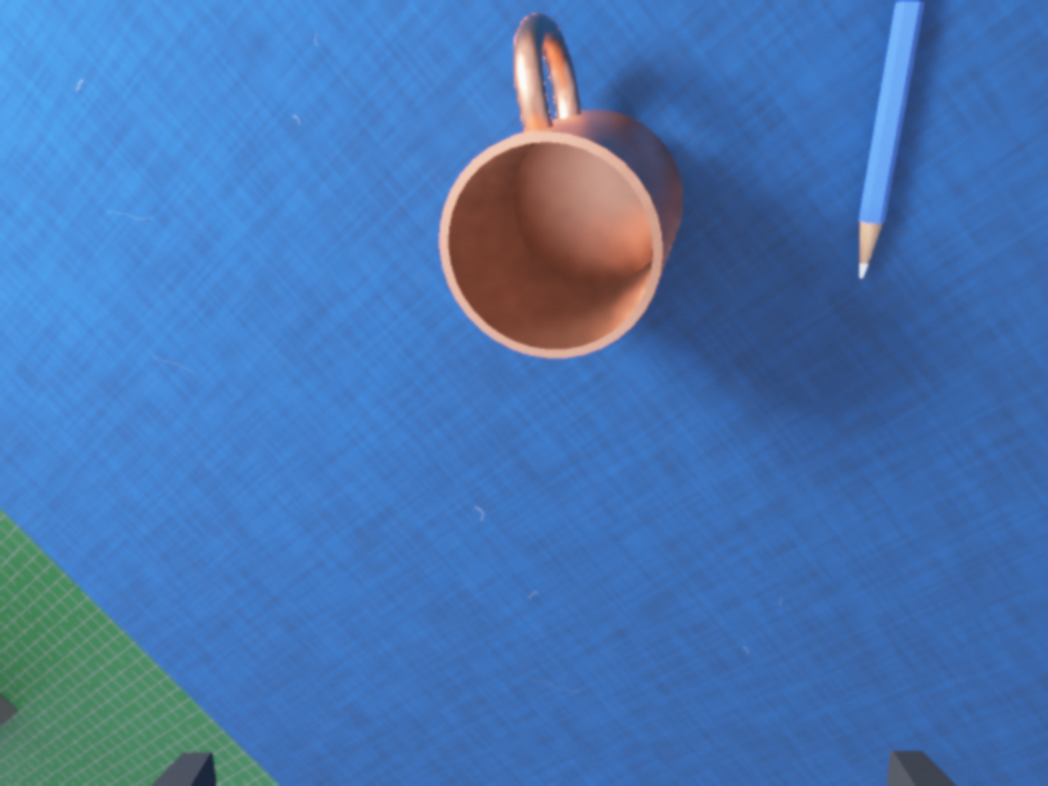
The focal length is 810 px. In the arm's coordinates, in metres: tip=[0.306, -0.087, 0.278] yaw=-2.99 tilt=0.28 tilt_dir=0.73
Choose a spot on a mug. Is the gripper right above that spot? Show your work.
Mug: at (560, 215)
Going straight down, the gripper lands at: (679, 296)
Offset right in the picture ~ -0.052 m
Offset up in the picture ~ 0.035 m
Picture right, in the arm's axes = (cos(yaw), sin(yaw)) = (cos(-2.99), sin(-2.99)) = (-0.989, -0.151)
Picture up, in the arm's axes = (-sin(yaw), cos(yaw)) = (0.151, -0.989)
Move = offset right * picture right + offset up * picture up = -0.052 * (-0.989, -0.151) + 0.035 * (0.151, -0.989) = (0.057, -0.027) m
Goal = tip + move = (0.306, -0.087) + (0.057, -0.027) = (0.363, -0.114) m
Distance to move = sqrt(0.057**2 + (-0.027)**2) = 0.063 m
Lined up (within 0.02 m)? 0.063 >= 0.02, so no
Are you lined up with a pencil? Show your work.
Pencil: at (888, 123)
Going straight down, the gripper lands at: (679, 296)
Offset right in the picture ~ 0.075 m
Offset up in the picture ~ 0.075 m
Picture right, in the arm's axes = (cos(yaw), sin(yaw)) = (cos(-2.99), sin(-2.99)) = (-0.989, -0.151)
Picture up, in the arm's axes = (-sin(yaw), cos(yaw)) = (0.151, -0.989)
Move = offset right * picture right + offset up * picture up = 0.075 * (-0.989, -0.151) + 0.075 * (0.151, -0.989) = (-0.063, -0.085) m
Goal = tip + move = (0.306, -0.087) + (-0.063, -0.085) = (0.243, -0.172) m
Distance to move = sqrt((-0.063)**2 + (-0.085)**2) = 0.106 m
Lined up (within 0.02 m)? 0.106 >= 0.02, so no
